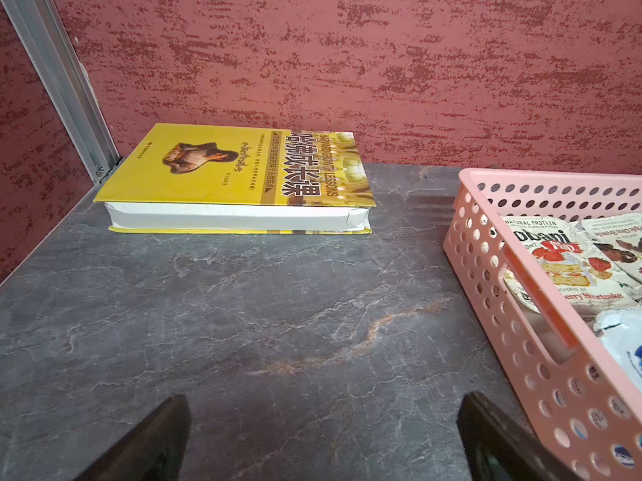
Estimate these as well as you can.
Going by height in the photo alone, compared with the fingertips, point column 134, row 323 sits higher.
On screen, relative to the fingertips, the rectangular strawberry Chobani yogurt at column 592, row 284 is higher.
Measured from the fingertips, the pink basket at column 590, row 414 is 15 cm away.
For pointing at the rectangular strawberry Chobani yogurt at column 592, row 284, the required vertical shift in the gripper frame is down.
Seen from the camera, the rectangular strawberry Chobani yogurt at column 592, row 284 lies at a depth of 22 cm.
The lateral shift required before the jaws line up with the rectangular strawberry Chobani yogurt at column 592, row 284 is 21 cm to the right.
